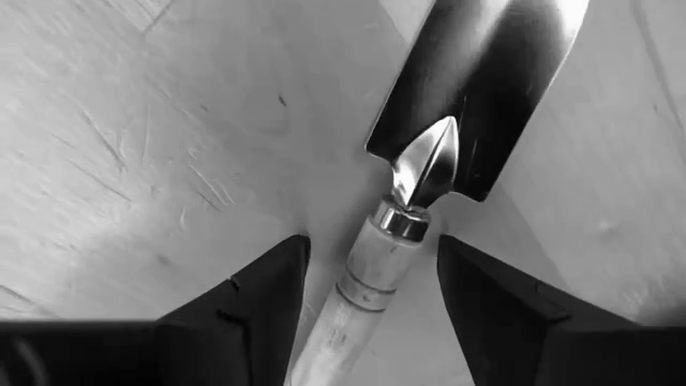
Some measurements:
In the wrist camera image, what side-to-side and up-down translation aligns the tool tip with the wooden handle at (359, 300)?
It needs 0.006 m left and 0.005 m down.
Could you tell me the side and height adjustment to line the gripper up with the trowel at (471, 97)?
Roughly 0.019 m right and 0.048 m up.
